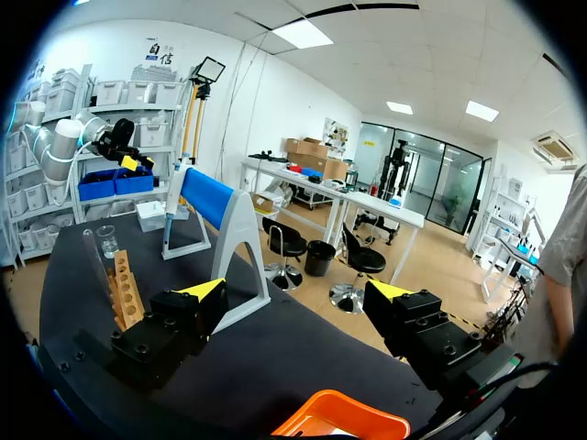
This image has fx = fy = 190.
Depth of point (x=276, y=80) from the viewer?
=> 269.9cm.
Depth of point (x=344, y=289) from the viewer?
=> 157.4cm.
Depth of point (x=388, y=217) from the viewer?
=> 149.5cm.
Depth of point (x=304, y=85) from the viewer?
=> 318.4cm.
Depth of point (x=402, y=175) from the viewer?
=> 265.6cm.
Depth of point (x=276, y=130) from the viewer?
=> 317.8cm.
